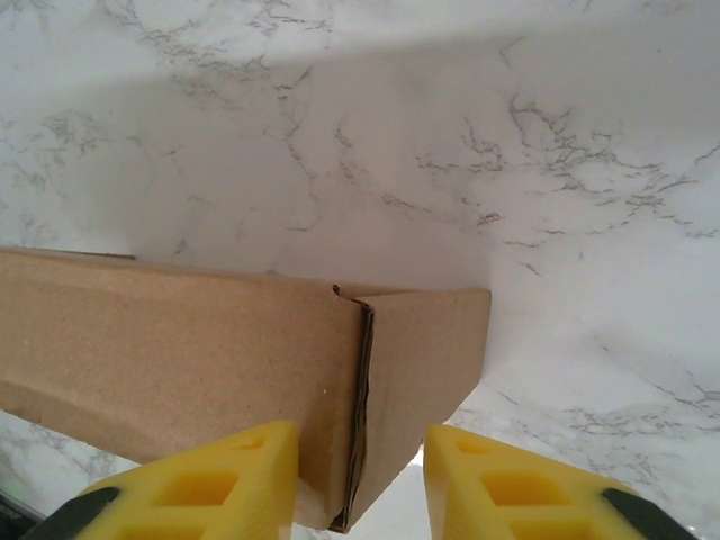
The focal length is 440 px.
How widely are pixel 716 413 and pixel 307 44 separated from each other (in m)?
0.295

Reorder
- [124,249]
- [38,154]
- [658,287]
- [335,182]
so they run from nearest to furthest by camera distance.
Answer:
[658,287] → [335,182] → [124,249] → [38,154]

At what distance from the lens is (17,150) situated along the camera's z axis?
41.7 centimetres

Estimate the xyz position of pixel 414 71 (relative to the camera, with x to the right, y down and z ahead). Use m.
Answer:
(0.031, -0.114, 0.249)

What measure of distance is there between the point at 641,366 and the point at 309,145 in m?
0.220

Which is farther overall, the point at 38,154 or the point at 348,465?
the point at 38,154

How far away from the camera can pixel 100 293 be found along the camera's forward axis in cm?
13.9

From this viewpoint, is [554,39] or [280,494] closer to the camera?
[280,494]

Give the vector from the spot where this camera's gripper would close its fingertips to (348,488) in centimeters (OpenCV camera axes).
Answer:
(-0.3, 1.2, 0.6)

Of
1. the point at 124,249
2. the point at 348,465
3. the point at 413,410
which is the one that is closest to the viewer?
the point at 348,465

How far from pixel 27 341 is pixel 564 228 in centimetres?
23.5

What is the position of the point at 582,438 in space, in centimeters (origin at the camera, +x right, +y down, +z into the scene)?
(11.2, 8.3, 22.1)

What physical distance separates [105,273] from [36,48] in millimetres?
392

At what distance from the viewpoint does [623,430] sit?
0.213 m

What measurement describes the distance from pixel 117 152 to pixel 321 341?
33.9cm

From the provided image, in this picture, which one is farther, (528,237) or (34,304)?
(528,237)

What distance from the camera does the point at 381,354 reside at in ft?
0.341

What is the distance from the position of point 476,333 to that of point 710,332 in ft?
0.337

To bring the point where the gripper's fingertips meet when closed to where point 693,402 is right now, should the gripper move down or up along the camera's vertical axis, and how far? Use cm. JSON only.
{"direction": "down", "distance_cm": 2.3}

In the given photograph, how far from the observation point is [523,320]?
23.1 cm

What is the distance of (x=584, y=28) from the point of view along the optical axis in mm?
213

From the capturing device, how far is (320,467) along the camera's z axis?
0.097m

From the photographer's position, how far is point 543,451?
0.229 metres

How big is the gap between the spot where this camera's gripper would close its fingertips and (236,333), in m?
0.042

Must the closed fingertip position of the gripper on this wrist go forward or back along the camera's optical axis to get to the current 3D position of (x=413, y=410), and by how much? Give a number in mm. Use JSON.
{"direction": "forward", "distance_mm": 40}

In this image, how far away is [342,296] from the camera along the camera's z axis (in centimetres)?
10.0

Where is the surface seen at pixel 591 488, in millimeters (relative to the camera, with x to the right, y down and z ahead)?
(34, 31, 64)
